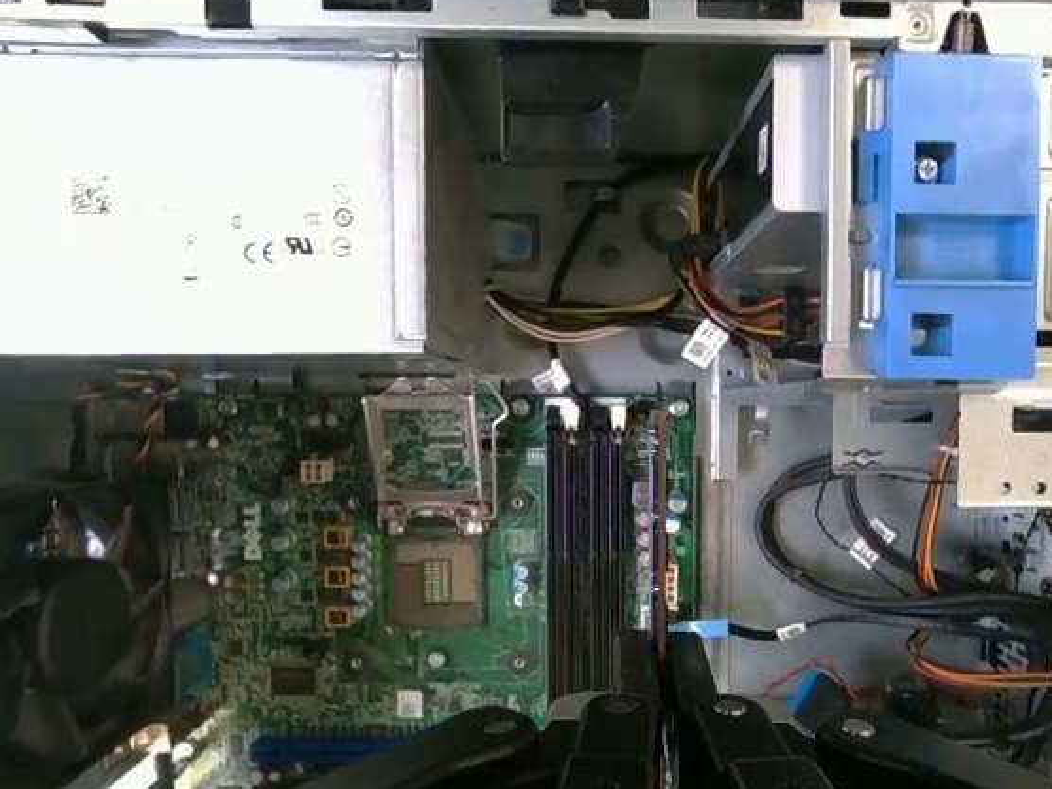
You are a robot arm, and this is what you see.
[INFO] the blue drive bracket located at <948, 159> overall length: 8 centimeters
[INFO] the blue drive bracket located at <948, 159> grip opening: 4 centimeters
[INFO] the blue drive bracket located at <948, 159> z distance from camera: 19 centimeters
